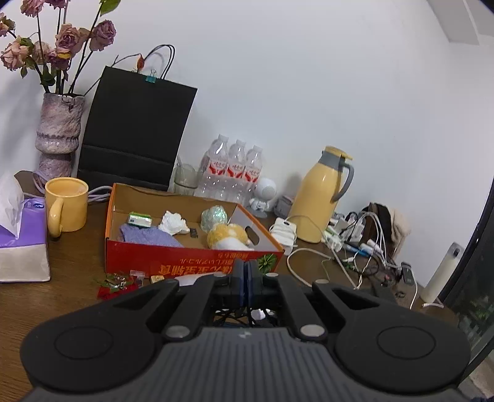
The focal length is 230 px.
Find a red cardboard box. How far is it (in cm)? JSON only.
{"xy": [191, 263], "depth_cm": 35.5}
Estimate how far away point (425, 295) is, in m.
0.581
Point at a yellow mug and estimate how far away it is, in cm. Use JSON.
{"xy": [66, 204], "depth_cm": 31.6}
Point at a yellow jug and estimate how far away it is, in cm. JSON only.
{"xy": [321, 195], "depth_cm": 68.7}
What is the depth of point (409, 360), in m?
0.038
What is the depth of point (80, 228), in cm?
36.4
